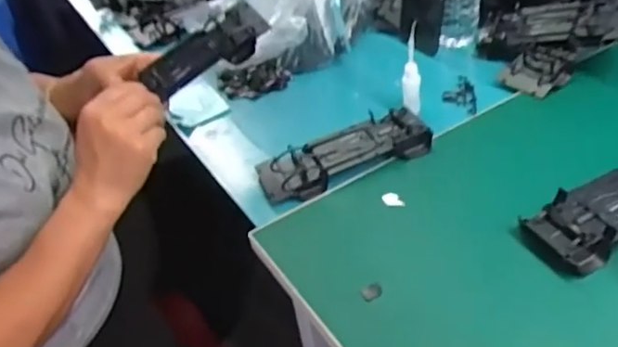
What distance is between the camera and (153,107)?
22.96 inches

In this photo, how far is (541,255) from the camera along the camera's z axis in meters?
0.51

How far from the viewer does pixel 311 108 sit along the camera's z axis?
0.80 m

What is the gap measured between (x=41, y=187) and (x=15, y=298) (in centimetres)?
15.0

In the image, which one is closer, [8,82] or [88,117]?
[88,117]

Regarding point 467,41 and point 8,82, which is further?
point 467,41

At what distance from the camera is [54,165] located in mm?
664

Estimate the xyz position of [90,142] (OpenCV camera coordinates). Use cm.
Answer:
(-20.6, -2.9, 56.0)

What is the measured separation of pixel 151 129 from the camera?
0.57 m

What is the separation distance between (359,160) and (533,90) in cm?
24.6

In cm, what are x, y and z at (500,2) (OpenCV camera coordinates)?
(27.9, -25.0, 83.0)

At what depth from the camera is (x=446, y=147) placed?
643mm

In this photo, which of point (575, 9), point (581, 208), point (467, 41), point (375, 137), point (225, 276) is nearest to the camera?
point (581, 208)

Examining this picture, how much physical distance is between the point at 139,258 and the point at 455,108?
46.5cm

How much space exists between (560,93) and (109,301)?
61.6cm

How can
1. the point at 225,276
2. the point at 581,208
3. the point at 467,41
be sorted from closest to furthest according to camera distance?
the point at 581,208 → the point at 467,41 → the point at 225,276

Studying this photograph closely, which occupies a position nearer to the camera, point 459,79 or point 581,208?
point 581,208

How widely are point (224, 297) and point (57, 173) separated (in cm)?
41.4

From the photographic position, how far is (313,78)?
0.83 metres

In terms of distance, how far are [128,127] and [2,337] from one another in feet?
0.68

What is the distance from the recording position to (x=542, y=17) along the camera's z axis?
2.469 ft

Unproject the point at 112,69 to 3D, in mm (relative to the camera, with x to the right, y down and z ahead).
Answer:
(-223, -119, 673)

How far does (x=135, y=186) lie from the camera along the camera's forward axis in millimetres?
558
